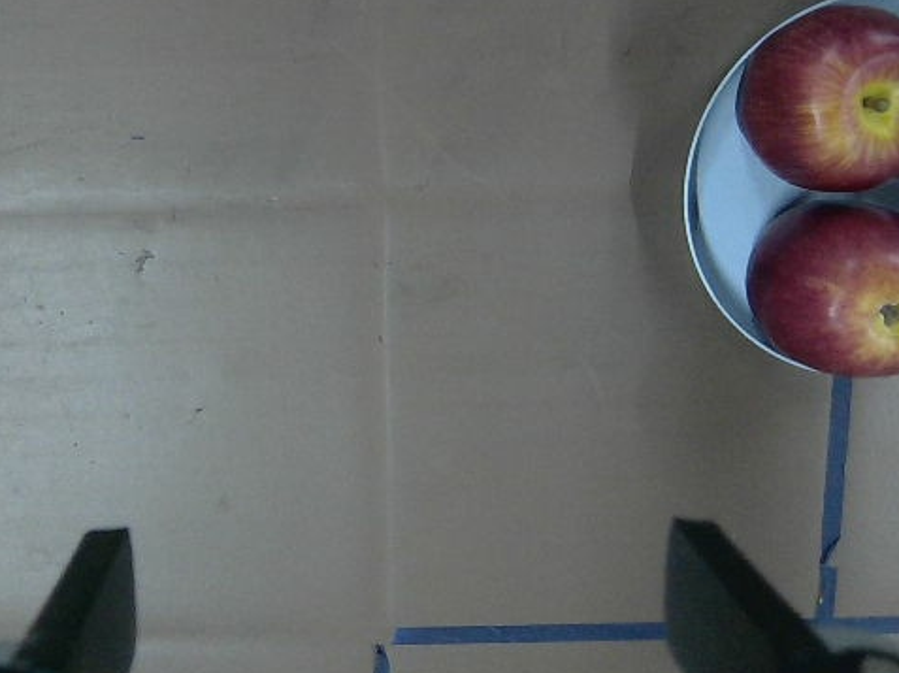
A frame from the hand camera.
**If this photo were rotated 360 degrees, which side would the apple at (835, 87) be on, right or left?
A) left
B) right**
B) right

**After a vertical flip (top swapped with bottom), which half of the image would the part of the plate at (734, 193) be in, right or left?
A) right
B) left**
A) right

